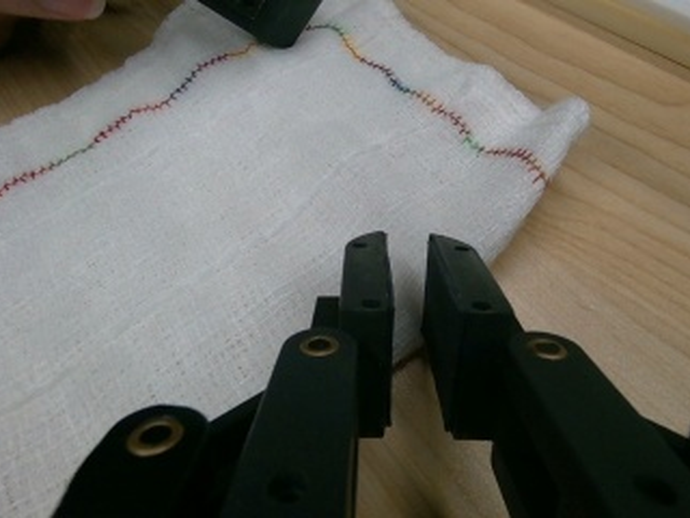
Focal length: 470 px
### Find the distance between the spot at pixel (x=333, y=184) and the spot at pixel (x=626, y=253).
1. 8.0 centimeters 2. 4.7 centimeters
1.

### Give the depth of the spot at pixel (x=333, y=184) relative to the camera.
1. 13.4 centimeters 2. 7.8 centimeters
1.

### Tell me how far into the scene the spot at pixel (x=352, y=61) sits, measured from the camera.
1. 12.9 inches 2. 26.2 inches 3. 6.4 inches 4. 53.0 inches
3.

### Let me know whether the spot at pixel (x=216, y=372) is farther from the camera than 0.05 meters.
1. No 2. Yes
2.

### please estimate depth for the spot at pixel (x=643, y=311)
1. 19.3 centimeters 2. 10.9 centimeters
2.

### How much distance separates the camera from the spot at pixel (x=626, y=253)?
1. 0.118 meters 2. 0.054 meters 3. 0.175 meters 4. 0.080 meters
1.

